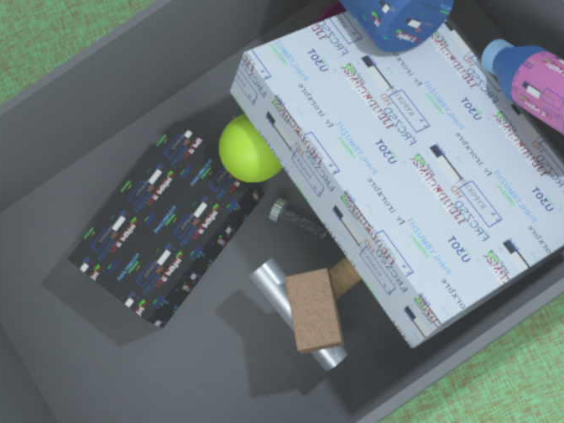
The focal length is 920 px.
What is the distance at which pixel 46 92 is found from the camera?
81.3 cm

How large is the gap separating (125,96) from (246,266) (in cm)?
20.5

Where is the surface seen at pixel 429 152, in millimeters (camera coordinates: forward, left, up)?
(774, -124, 50)

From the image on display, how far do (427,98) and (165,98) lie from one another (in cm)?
29.6

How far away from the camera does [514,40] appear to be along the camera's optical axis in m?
0.92

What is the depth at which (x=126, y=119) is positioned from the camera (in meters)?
0.95

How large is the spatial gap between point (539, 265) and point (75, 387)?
458 mm

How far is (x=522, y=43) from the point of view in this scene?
0.90m

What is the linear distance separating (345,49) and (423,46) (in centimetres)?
7.7

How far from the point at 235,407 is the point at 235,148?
253 millimetres

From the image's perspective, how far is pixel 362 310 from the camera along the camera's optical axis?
0.89m

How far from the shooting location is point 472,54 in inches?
33.02

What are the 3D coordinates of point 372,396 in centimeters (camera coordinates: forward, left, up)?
(87.3, -8.5, -17.5)

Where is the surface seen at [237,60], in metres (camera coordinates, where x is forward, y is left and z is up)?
(0.966, 0.046, 0.158)

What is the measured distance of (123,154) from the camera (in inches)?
37.70

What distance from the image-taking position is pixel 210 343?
90.3 centimetres

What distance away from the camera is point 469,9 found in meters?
0.95
